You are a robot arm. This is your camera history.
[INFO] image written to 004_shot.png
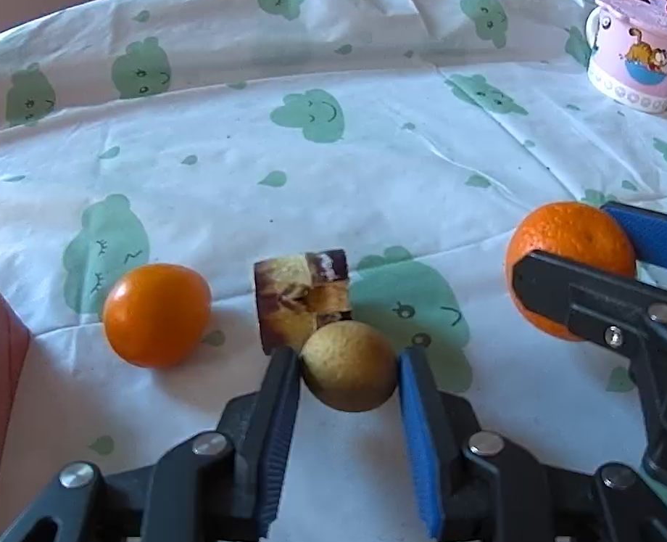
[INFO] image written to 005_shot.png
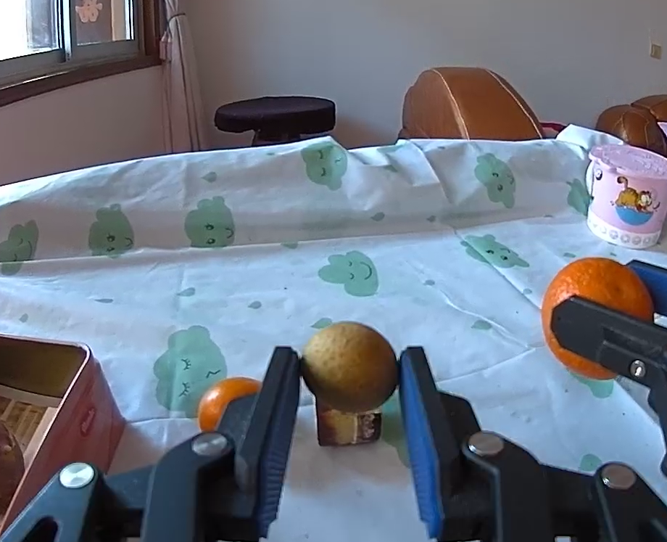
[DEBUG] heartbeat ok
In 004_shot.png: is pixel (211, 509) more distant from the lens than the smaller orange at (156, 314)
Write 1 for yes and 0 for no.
0

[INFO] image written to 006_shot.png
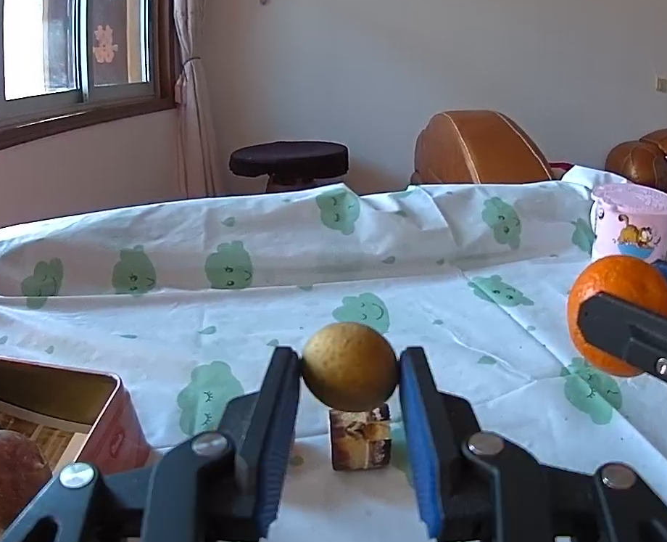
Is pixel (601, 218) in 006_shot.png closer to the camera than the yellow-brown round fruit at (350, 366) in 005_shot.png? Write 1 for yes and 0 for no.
0

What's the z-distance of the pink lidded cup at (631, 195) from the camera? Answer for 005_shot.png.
13.7 inches

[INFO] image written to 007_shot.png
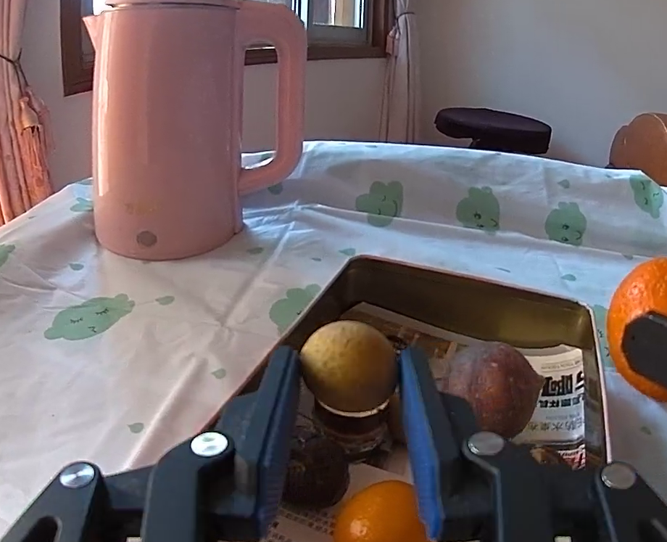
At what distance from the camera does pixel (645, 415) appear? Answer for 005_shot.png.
7.5 inches

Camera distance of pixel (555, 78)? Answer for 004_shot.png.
12.6 inches

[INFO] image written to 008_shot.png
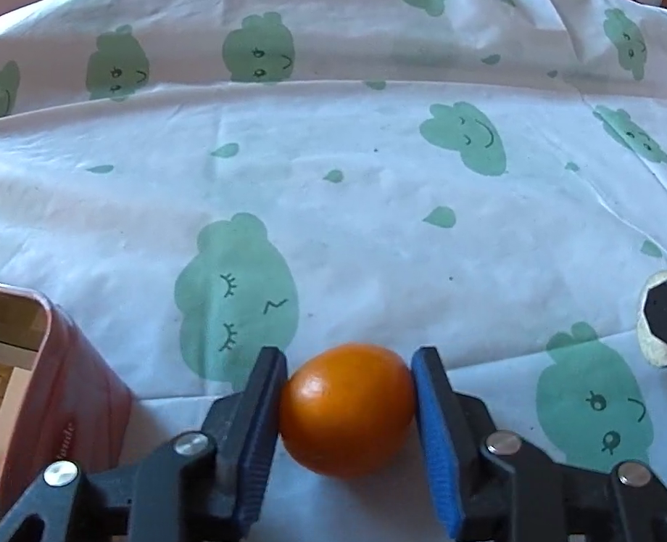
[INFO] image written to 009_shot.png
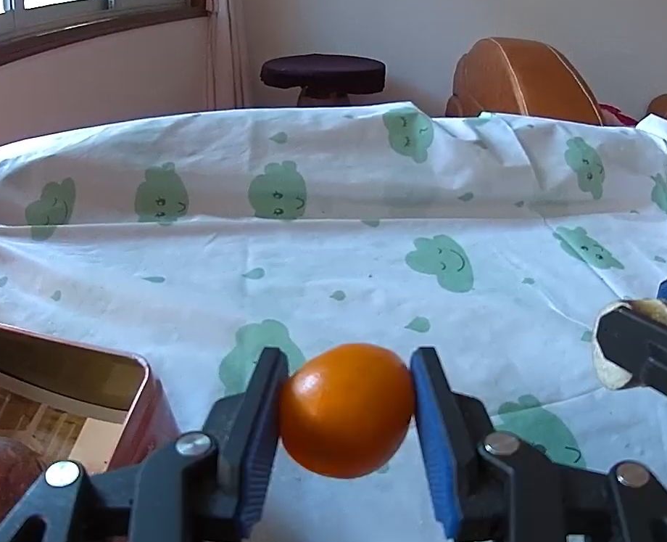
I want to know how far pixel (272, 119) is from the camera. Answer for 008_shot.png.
8.7 inches

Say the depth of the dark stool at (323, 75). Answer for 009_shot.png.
71.4 inches

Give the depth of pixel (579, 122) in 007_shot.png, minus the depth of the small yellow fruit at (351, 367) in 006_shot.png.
78.8 inches

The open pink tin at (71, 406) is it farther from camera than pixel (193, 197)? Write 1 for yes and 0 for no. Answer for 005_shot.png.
0

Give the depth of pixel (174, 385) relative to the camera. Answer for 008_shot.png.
5.1 inches

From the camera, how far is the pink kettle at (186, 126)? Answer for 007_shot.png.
12.5 inches

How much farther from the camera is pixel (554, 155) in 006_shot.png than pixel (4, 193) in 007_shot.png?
65.9 inches

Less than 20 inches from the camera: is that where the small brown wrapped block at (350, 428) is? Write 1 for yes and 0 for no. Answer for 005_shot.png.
1

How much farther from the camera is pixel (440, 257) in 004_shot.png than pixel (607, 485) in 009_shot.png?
4.6 inches

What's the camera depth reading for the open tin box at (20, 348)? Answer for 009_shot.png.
6.4 inches

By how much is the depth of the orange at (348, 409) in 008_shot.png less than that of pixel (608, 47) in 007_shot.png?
68.9 inches

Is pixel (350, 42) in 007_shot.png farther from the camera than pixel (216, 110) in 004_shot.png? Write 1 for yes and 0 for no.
1

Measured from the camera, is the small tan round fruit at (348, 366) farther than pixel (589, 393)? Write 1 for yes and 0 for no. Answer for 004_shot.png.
0

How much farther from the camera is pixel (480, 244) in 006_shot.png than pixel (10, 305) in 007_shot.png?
6.9 inches

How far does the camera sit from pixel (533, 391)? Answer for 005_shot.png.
8.7 inches

